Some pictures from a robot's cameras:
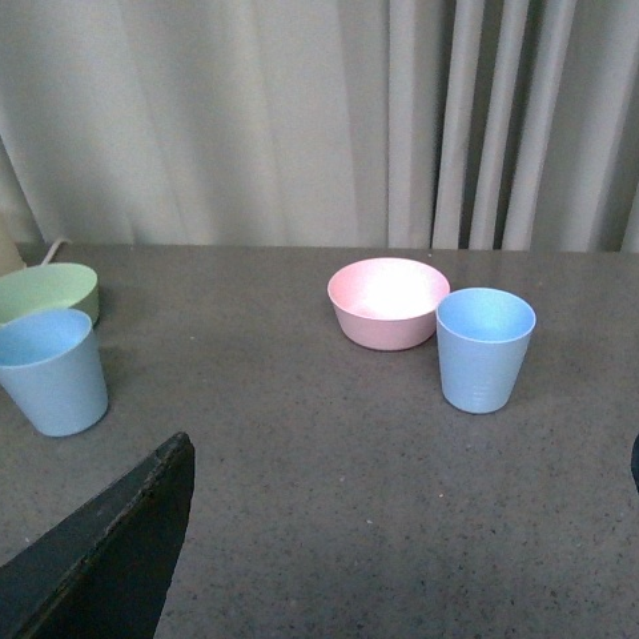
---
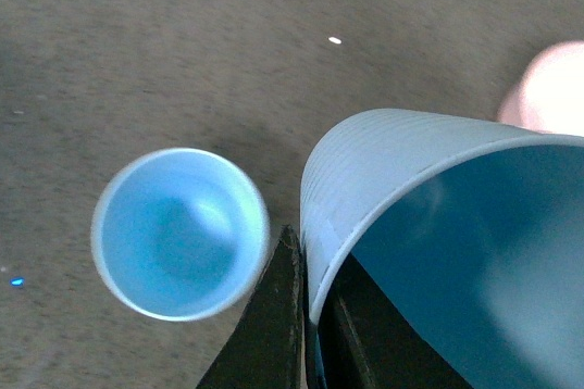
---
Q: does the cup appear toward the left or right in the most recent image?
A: left
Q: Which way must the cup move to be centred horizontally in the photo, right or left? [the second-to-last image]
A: left
